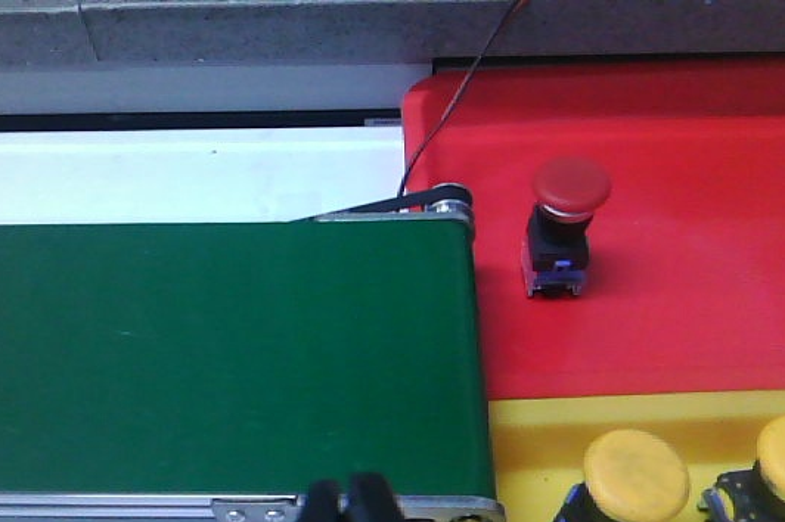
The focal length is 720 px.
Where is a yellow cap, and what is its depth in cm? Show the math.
Location: (635, 475)
Endpoints: (585, 477), (688, 477)
Size in pixels = 688 − 585 = 103 px
Actual size ≈ 3.6 cm
Distance from the camera = focal length × actual size ÷ size in pixels = 720 × 3.6 ÷ 103 = 25.2 cm
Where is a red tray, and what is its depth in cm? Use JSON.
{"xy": [697, 301], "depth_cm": 40.3}
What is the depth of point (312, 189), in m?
0.484
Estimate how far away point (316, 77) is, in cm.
50.1
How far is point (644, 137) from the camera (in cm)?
48.8
